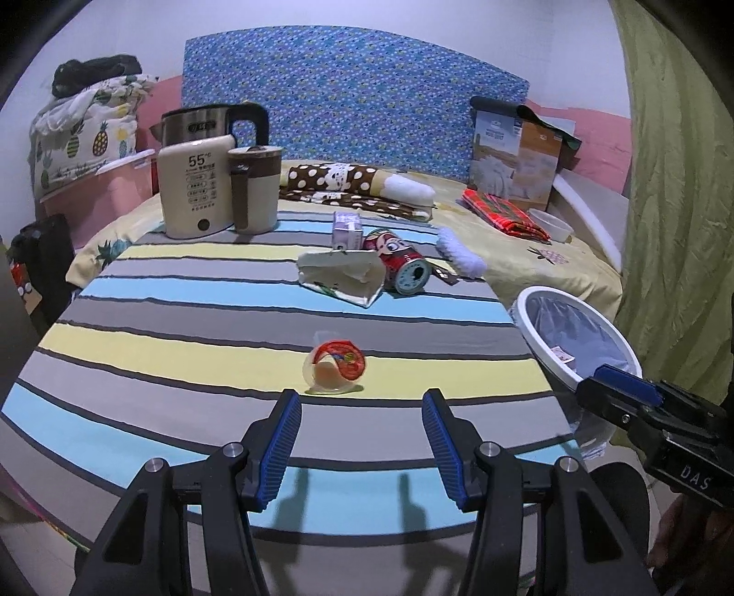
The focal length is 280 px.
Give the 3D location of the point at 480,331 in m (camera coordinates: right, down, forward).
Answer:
(0.127, 0.011, 0.291)

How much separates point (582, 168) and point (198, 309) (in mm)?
1668

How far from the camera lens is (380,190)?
30.27 inches

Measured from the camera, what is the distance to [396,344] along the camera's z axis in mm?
259

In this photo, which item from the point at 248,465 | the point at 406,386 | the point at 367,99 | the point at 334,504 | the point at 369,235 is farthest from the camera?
the point at 367,99

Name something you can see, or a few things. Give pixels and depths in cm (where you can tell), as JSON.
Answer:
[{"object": "blue patterned headboard", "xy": [348, 91], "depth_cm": 107.6}, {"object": "kettle", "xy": [202, 188], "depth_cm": 34.3}, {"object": "green curtain", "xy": [674, 183]}, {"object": "crumpled carton", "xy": [341, 277], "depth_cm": 30.2}, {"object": "red can", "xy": [403, 265], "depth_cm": 29.7}, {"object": "white bin", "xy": [569, 339], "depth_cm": 41.1}]

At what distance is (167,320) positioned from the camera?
0.237m

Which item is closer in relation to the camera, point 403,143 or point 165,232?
point 165,232

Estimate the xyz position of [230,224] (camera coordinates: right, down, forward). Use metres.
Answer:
(-0.227, -0.164, 0.423)

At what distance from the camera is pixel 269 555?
10.8 centimetres

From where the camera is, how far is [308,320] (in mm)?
268

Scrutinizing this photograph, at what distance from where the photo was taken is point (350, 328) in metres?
0.267

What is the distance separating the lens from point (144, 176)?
2.590 feet

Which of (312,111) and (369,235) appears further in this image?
(312,111)

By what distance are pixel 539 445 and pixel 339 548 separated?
172mm

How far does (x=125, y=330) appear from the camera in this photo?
0.212 meters

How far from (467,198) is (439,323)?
94.7 cm

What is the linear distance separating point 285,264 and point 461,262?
240mm
